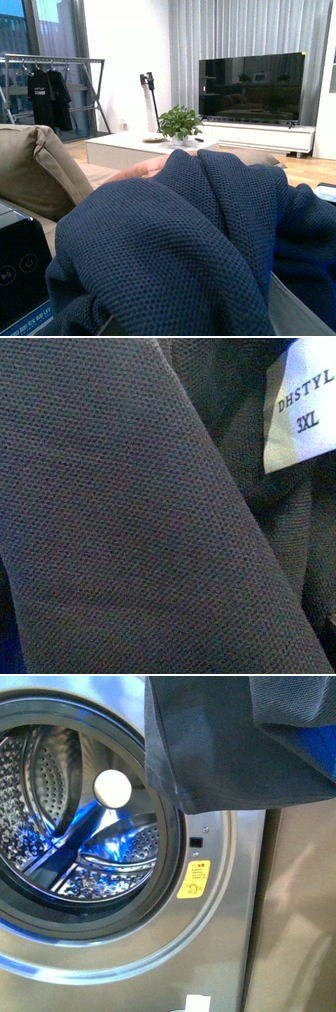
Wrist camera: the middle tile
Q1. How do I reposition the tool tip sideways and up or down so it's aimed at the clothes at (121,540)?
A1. Left by 0.006m and up by 0.031m.

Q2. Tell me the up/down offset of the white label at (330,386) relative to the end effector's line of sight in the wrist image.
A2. Up by 0.056m.

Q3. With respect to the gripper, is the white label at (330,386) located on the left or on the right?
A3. Right.

